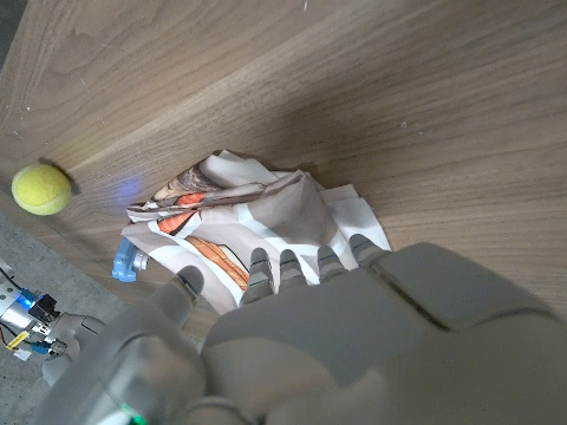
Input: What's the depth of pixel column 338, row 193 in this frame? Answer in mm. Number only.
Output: 220
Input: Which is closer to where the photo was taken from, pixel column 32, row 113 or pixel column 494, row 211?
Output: pixel column 494, row 211
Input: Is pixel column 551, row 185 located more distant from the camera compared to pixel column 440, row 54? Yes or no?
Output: Yes.
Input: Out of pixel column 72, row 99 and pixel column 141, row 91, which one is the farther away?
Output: pixel column 72, row 99
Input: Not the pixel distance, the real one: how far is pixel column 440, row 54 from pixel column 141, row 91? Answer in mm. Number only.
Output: 214
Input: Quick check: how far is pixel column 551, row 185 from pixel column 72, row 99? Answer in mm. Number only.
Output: 394
